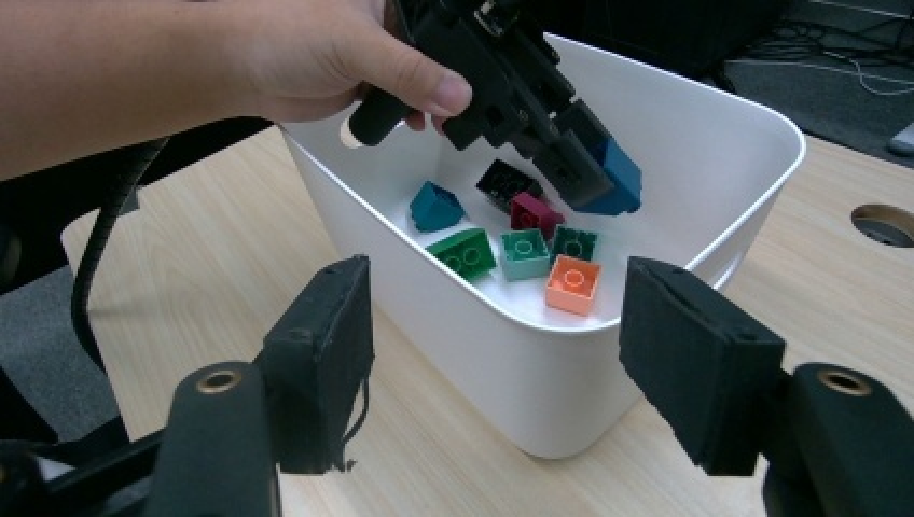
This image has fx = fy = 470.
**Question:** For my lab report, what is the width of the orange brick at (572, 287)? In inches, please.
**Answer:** 1.3

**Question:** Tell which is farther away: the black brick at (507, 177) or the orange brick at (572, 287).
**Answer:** black brick

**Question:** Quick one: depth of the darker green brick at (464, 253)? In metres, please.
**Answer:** 0.342

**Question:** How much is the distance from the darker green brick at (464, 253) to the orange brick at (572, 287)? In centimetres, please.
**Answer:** 8.0

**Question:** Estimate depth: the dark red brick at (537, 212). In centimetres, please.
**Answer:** 35.7

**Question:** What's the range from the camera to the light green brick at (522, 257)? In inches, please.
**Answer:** 13.5

